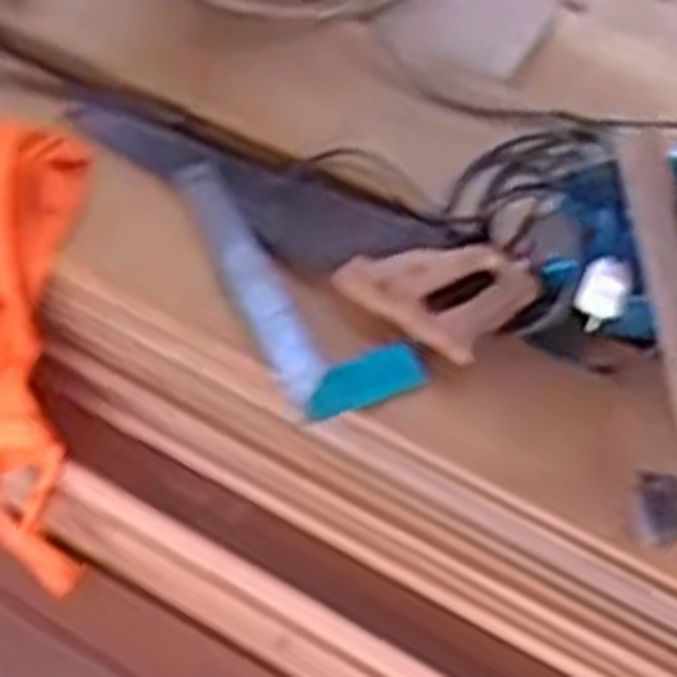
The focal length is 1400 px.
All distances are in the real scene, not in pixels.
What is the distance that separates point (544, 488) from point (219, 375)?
0.311m

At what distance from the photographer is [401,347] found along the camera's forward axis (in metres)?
1.184

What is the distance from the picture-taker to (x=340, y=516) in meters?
1.267

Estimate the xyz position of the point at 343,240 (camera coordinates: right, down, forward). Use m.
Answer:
(0.004, -0.090, 1.270)

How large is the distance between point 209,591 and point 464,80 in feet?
1.876

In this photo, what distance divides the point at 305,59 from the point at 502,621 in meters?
0.590

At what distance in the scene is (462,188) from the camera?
125.9cm

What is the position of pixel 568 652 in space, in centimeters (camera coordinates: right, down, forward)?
(19.6, 26.6, 120.6)

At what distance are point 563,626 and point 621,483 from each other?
148 millimetres

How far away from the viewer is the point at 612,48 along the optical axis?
1.500 metres

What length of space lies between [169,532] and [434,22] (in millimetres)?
607

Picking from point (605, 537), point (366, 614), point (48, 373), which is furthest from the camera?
point (48, 373)

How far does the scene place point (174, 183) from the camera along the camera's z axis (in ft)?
4.379

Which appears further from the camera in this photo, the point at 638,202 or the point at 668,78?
the point at 668,78

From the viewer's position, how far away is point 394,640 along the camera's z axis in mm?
1224

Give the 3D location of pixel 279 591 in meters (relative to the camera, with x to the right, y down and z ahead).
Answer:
(-0.052, 0.226, 1.279)

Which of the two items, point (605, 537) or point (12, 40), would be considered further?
point (12, 40)

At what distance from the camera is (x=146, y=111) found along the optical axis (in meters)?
1.394

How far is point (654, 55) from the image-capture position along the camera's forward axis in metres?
1.481

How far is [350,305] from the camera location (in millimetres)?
1236

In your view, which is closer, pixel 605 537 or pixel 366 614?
pixel 605 537

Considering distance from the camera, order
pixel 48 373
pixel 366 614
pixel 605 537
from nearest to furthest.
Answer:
pixel 605 537 → pixel 366 614 → pixel 48 373

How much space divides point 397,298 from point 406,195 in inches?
5.83
